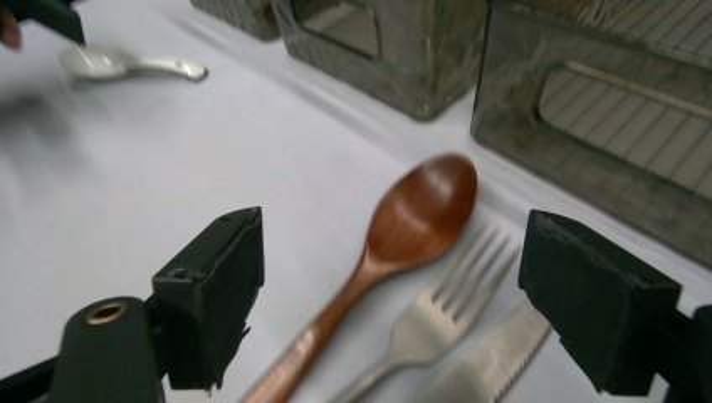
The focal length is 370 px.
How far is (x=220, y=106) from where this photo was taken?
26.8cm

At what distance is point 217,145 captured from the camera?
241 mm

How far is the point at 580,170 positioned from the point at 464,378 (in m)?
0.103

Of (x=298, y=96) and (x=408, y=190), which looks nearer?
(x=408, y=190)

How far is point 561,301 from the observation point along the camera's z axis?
7.8 centimetres

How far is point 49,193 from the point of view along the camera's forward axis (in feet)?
0.784

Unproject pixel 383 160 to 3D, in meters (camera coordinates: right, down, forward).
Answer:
(0.016, -0.024, 0.208)

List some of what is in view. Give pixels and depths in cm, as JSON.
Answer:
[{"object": "small white ceramic spoon", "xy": [126, 64], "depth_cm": 30.6}, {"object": "oval bowl", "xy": [395, 244], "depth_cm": 16.0}, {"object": "steel fork", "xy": [437, 309], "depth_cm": 15.0}, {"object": "serrated steel knife", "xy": [494, 356], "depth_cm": 13.5}]

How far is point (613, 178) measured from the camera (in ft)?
0.496

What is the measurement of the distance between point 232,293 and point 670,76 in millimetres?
144

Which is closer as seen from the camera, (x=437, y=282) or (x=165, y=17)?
(x=437, y=282)

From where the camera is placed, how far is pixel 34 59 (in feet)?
1.207

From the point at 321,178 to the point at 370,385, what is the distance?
0.111 meters

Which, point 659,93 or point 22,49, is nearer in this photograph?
point 659,93

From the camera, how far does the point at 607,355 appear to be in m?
0.066

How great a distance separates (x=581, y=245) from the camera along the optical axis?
0.074 metres

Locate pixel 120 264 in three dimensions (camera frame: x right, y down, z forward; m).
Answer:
(-0.125, 0.033, 0.193)

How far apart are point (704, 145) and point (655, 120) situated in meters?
0.024
